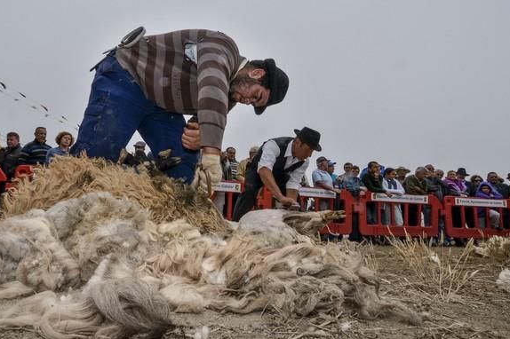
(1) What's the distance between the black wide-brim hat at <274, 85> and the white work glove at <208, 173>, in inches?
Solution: Just about 30 in.
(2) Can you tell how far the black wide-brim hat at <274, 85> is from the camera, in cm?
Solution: Depth: 228 cm.
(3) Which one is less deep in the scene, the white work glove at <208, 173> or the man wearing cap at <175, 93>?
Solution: The closer one is the white work glove.
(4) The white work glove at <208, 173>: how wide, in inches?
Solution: My estimate is 5 in.
